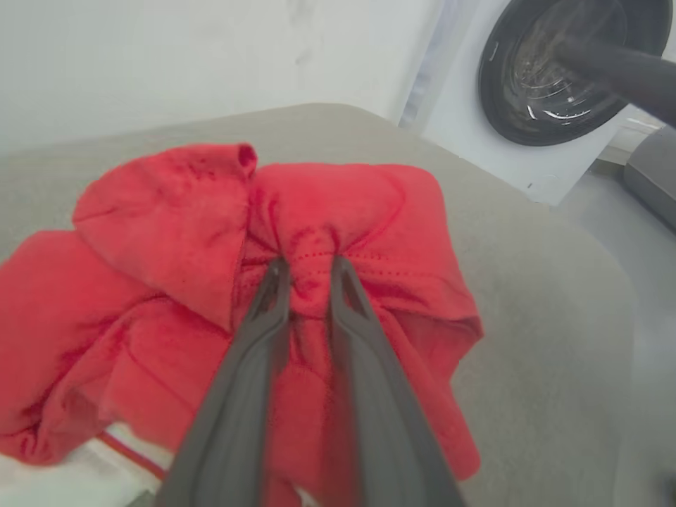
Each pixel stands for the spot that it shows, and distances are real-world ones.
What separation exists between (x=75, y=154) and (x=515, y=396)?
40.6 cm

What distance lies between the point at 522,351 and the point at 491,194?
0.249 meters

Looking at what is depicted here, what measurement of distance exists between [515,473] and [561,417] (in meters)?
0.060

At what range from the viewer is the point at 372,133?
1.672ft

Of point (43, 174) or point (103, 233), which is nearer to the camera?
point (103, 233)

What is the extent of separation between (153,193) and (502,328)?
263 millimetres

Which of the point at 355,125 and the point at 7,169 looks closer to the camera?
the point at 7,169

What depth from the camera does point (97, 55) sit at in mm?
399

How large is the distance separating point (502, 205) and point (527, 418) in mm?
283

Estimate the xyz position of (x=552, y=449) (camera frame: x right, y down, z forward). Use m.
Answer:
(0.131, 0.120, 0.213)

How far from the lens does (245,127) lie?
1.362 ft

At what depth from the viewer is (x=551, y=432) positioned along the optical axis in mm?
223

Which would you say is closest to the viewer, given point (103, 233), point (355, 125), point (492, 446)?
point (103, 233)

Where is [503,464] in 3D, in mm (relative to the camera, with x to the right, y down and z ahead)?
(95, 121, 200)

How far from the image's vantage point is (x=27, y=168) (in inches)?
10.24

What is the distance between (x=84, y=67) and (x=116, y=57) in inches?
1.62

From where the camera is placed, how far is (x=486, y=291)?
305mm

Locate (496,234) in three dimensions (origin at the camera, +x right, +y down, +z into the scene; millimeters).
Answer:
(173, -22, 383)

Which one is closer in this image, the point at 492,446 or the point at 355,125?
the point at 492,446

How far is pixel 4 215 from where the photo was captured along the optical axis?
0.705 feet

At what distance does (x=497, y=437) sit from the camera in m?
0.209

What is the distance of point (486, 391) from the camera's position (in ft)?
0.754

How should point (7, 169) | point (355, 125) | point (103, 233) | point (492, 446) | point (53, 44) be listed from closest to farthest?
point (103, 233) → point (492, 446) → point (7, 169) → point (53, 44) → point (355, 125)
